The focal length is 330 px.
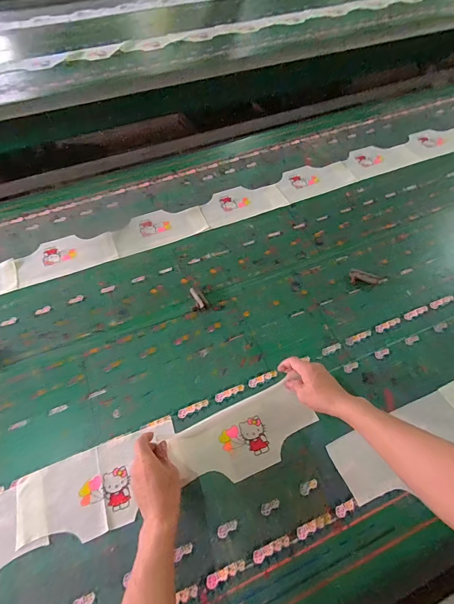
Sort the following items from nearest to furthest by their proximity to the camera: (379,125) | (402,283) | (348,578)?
1. (348,578)
2. (402,283)
3. (379,125)

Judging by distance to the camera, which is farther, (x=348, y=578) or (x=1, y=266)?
(x=1, y=266)

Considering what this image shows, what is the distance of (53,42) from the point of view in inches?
69.69

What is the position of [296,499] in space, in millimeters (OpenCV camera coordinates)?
(116, 333, 554)

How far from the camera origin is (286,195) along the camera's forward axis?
0.959 meters

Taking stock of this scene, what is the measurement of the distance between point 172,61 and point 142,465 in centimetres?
165.2

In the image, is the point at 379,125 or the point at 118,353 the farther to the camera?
the point at 379,125

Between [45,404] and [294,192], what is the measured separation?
82.5 cm

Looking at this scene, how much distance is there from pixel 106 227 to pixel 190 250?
0.858 feet

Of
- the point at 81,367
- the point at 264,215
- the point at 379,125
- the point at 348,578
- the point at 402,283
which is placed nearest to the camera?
the point at 348,578

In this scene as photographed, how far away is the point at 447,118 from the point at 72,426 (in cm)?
148.9

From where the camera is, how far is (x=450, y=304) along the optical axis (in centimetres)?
74.6

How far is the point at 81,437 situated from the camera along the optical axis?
61.2cm

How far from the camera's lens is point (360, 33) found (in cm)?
164.2

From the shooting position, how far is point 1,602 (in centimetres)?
49.2

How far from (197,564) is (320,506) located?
216 millimetres

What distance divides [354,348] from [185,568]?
49.8 cm

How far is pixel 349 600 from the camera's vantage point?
1.608 feet

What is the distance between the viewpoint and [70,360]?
711 millimetres

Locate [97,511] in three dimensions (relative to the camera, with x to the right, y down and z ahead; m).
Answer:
(-0.215, 0.349, 0.547)

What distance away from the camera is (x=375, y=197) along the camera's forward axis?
94.7 centimetres

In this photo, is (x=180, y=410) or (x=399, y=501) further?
(x=180, y=410)

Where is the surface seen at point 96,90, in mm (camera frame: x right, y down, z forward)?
(-600, -972, 1514)
